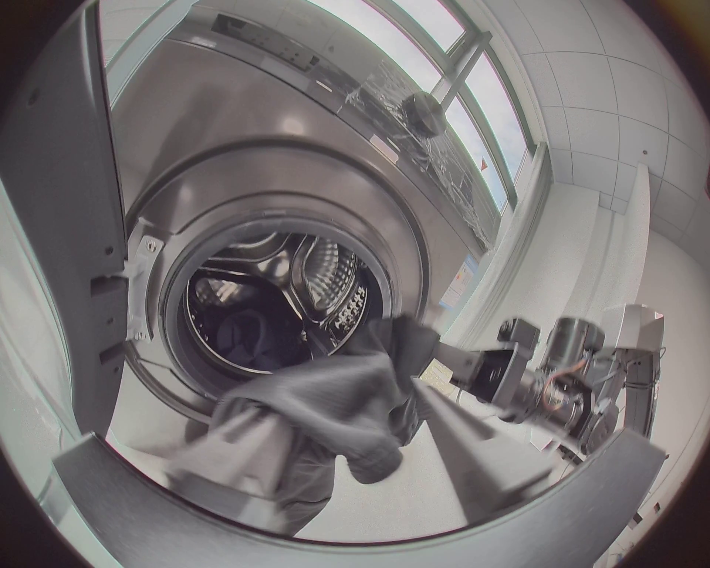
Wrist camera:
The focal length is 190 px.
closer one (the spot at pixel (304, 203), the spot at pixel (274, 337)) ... spot at pixel (304, 203)
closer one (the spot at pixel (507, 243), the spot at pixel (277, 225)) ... spot at pixel (277, 225)
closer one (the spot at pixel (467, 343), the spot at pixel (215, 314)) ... spot at pixel (215, 314)
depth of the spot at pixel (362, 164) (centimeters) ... 18.2
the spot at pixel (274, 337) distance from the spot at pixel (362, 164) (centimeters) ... 43.8
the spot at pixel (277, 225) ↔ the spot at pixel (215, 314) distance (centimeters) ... 42.4
